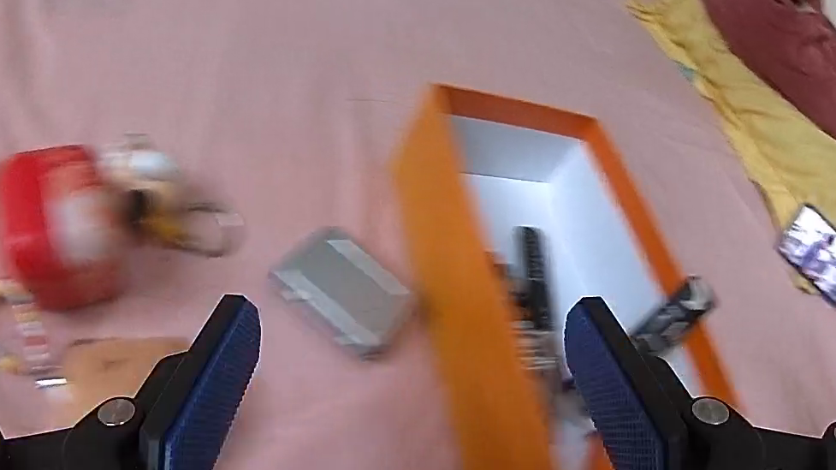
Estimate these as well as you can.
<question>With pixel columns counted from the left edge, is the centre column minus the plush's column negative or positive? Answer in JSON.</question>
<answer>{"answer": "positive"}</answer>
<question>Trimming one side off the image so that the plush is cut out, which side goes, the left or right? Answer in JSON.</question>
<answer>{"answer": "left"}</answer>
